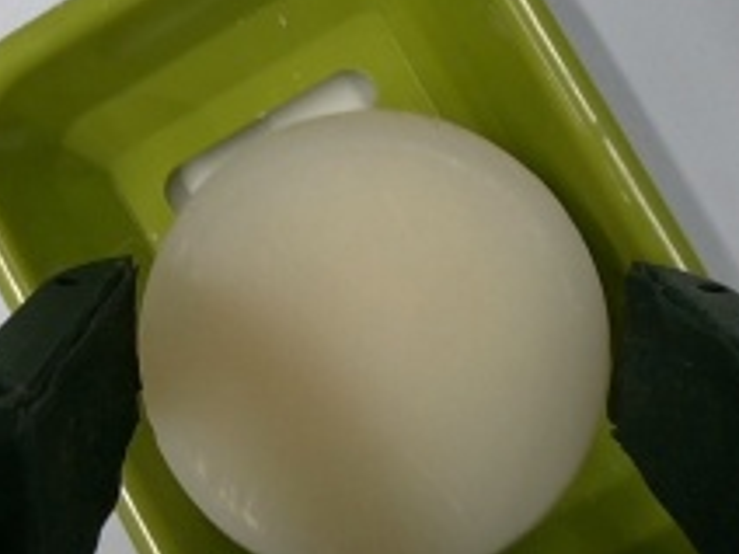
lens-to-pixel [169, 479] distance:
4.5 inches
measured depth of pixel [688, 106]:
5.5 inches
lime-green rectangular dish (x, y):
[92, 95]
